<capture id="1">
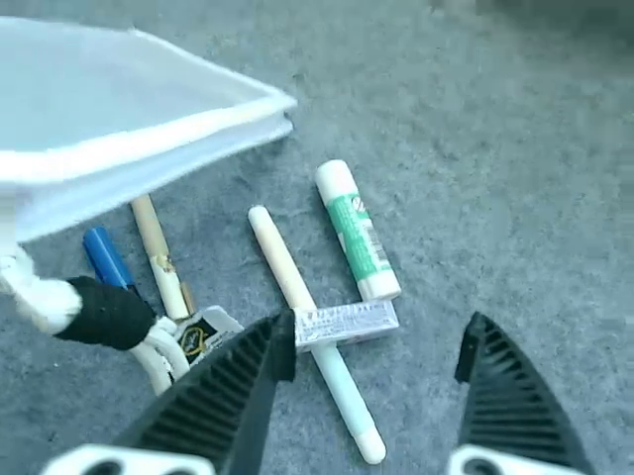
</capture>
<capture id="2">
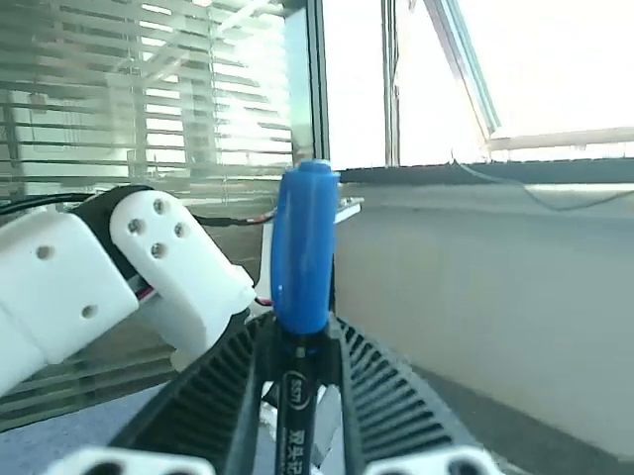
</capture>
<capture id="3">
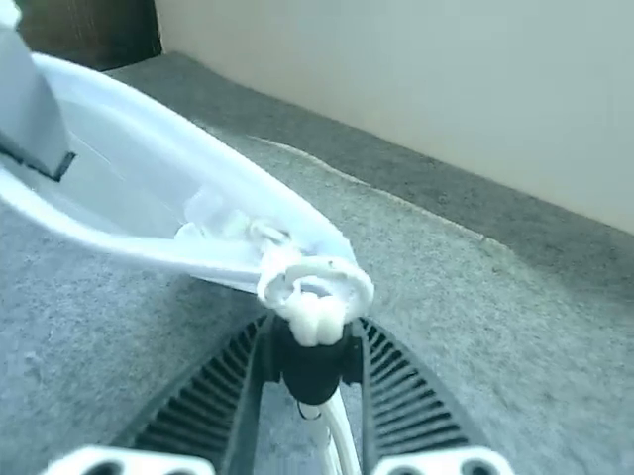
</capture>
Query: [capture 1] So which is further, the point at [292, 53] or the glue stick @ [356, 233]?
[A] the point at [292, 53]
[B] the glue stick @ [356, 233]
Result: A
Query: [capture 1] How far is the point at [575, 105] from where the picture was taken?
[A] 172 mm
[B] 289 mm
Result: B
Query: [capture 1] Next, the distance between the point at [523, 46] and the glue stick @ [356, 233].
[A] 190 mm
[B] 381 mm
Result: A
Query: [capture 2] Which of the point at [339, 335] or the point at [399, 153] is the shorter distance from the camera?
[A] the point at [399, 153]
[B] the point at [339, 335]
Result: B
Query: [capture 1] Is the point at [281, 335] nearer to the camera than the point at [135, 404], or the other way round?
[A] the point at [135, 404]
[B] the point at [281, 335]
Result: B
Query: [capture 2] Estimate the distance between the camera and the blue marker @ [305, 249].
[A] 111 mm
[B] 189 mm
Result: A
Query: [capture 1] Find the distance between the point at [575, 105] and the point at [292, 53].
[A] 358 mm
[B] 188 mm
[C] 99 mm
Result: B
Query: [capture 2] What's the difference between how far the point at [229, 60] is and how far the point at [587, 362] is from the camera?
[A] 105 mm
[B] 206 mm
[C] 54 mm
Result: B
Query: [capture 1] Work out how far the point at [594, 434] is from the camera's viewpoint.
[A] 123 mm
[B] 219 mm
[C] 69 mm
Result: B
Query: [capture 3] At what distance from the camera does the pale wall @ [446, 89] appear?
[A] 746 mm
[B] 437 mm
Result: B
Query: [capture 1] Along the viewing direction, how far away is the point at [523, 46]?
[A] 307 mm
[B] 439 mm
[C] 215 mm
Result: A
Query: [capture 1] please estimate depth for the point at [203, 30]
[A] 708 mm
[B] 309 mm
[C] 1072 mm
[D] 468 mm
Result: B
